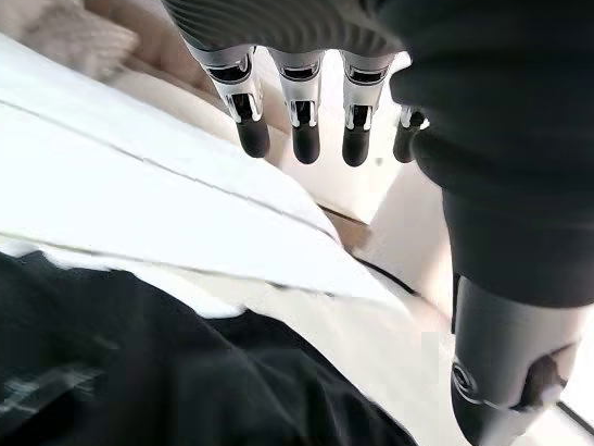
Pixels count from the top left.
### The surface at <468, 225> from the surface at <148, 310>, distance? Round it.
Approx. 18 cm

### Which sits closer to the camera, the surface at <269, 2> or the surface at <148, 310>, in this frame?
The surface at <269, 2>

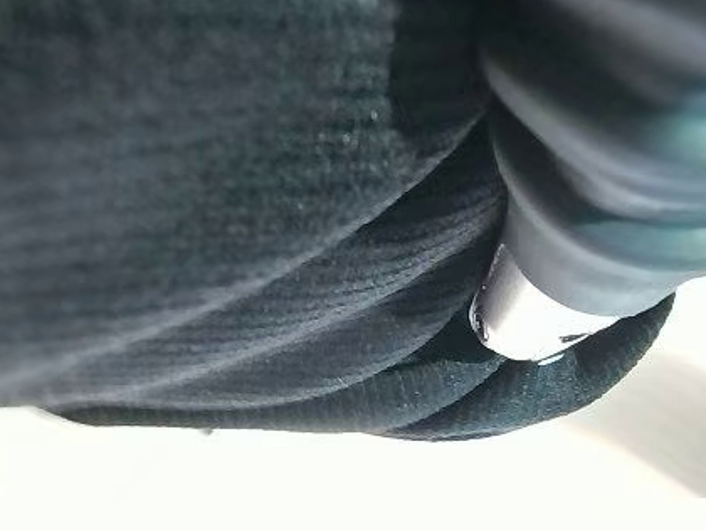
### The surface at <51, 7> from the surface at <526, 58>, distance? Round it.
Approx. 5 cm

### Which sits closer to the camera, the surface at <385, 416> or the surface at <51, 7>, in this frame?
The surface at <51, 7>

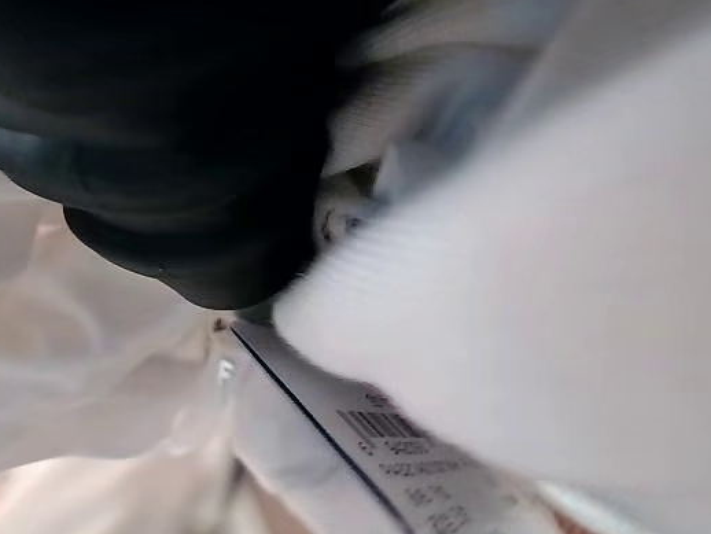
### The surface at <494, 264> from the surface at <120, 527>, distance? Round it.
Approx. 37 cm

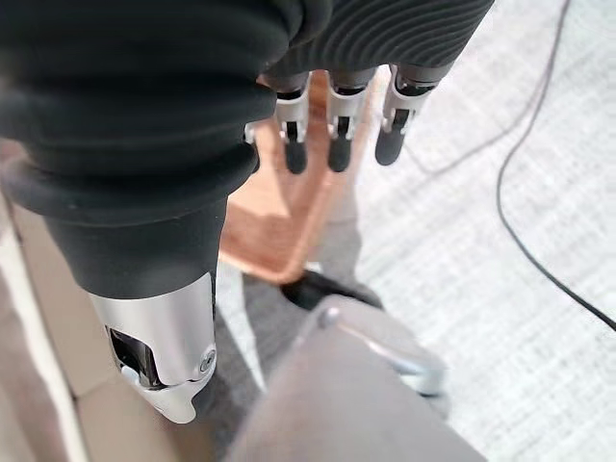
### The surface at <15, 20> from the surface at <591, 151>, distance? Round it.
Approx. 78 cm

